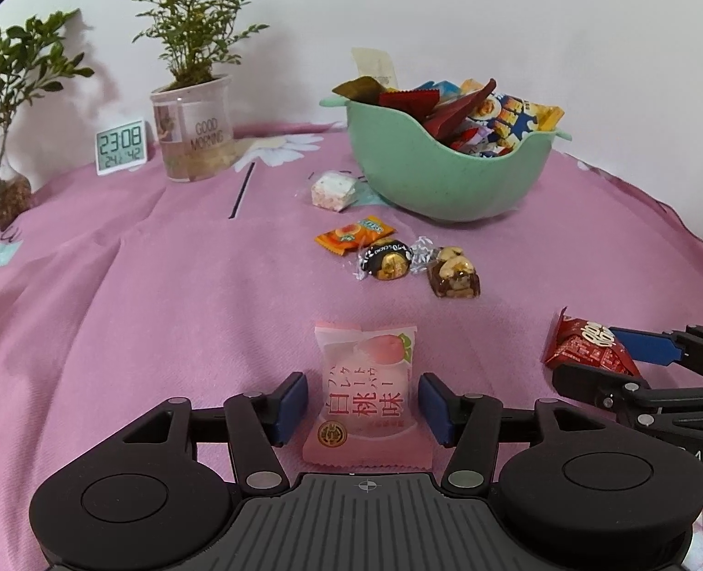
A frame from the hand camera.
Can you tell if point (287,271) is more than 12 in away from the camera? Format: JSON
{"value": false}
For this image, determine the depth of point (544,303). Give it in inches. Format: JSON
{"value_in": 8.5}
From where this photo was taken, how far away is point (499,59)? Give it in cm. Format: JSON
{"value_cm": 48.7}
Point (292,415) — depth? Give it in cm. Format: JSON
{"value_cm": 11.4}
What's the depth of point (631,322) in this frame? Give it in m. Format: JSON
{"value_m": 0.201}
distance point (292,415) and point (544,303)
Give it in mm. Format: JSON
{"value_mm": 191}
